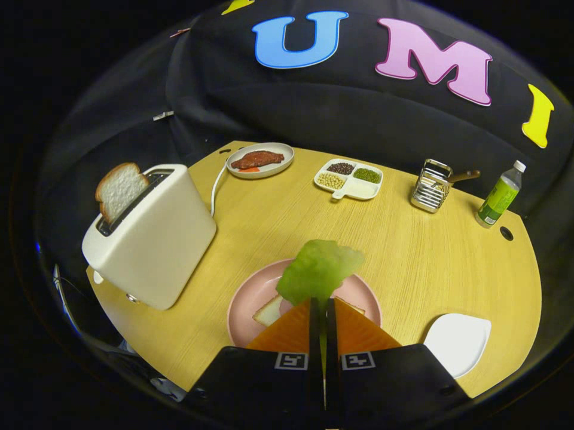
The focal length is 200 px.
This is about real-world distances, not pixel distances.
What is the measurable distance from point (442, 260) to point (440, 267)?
21mm

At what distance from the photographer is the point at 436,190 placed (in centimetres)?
34.3

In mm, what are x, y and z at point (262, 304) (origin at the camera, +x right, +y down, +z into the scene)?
(-40, 141, 247)

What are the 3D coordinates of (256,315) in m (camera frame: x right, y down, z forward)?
(-0.046, 0.145, 0.220)

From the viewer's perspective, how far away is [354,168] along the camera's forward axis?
1.669 ft

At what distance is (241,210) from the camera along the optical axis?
0.431m

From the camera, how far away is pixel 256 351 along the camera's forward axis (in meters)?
0.067

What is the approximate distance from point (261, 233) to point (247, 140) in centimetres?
58.5

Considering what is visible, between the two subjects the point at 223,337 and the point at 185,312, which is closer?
the point at 223,337

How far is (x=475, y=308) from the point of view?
17.4cm

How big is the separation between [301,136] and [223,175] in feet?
1.021

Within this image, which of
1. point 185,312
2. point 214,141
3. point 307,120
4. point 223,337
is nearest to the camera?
point 223,337

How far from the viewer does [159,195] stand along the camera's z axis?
0.227m

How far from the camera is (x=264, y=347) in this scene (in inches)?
3.03

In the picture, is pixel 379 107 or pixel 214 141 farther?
pixel 214 141

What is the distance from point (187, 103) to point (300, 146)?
656mm

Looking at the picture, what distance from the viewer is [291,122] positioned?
2.068 feet
